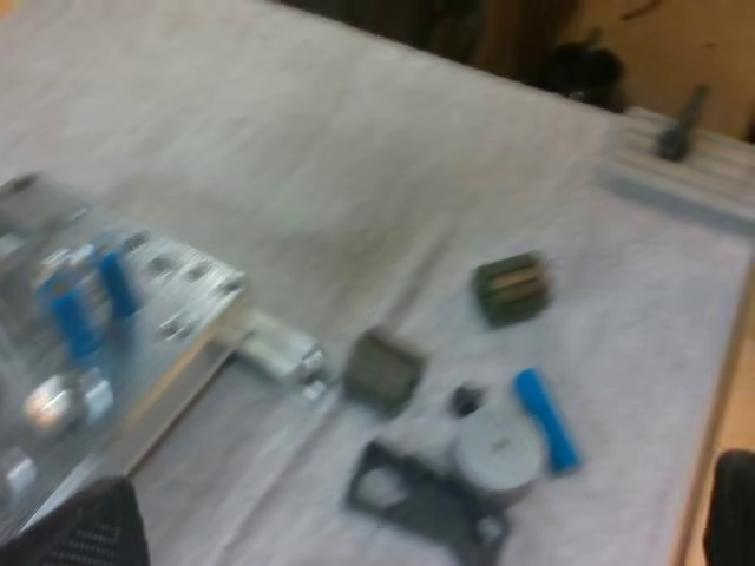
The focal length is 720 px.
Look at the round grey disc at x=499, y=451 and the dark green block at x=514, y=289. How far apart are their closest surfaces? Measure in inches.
2.7 inches.

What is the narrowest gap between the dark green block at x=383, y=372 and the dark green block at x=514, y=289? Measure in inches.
2.4 inches.

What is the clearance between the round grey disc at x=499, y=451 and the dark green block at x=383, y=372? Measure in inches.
1.2 inches.

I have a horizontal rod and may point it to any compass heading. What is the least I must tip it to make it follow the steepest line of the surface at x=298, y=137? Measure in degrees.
0°.

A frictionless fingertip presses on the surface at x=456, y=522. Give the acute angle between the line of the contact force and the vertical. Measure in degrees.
8°.

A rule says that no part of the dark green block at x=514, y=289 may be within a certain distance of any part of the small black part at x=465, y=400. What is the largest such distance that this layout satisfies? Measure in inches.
1.9 inches.

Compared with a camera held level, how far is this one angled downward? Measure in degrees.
52°.

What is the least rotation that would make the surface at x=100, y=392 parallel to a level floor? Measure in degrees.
4°.

